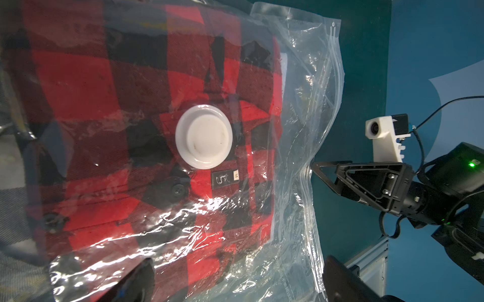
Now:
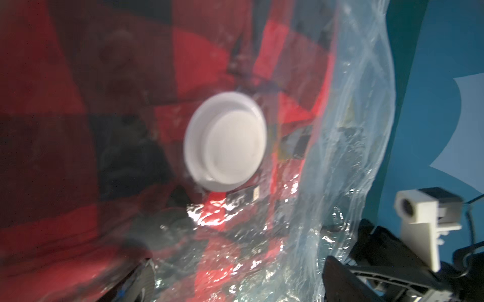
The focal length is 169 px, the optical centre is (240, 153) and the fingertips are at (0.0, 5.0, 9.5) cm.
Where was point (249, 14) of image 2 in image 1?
[211, 57]
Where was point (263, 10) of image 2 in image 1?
[221, 54]
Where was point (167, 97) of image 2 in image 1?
[165, 108]
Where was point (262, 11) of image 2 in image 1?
[221, 55]
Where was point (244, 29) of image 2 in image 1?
[210, 66]
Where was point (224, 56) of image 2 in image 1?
[201, 82]
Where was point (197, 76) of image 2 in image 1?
[183, 96]
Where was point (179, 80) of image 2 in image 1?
[173, 99]
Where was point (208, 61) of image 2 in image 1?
[190, 86]
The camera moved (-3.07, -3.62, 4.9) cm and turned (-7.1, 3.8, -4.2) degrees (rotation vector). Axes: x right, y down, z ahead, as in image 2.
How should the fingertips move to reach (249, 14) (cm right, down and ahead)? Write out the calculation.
In image 1: (211, 57)
Lens distortion: small
With the camera's turn undone = (211, 57) rotated by (7.1, -3.8, 4.2) degrees = (205, 23)
Disparity in x = 205 - 249 = -44 px
Pixels from centre = 205 - 240 = -35 px
Depth = (focal length · move right - pixels from centre · move ahead) / disparity = (169 · (-3.07) - (-35) · 4.9) / (-44) = (-518.83 - (-171.5)) / (-44) = -347.33 / (-44) = 7.9 cm
Right of the camera ≈ 0.4 cm
Down from the camera ≈ -6.1 cm
Offset = (right, down, depth) - fingertips = (0.4, -6.1, 7.9) - (0.0, 5.0, 9.5) = (0.4, -11.1, -1.6) cm
Between the fingers? no
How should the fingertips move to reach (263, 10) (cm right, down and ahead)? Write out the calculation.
In image 1: (221, 54)
Lens distortion: small
With the camera's turn undone = (221, 54) rotated by (7.1, -3.8, 4.2) degrees = (216, 21)
Disparity in x = 216 - 263 = -47 px
Pixels from centre = 216 - 240 = -24 px
Depth = (focal length · move right - pixels from centre · move ahead) / disparity = (169 · (-3.07) - (-24) · 4.9) / (-47) = (-518.83 - (-117.6)) / (-47) = -401.23 / (-47) = 8.5 cm
Right of the camera ≈ 1.2 cm
Down from the camera ≈ -6.8 cm
Offset = (right, down, depth) - fingertips = (1.2, -6.8, 8.5) - (0.0, 5.0, 9.5) = (1.2, -11.8, -1.0) cm
Between the fingers? no
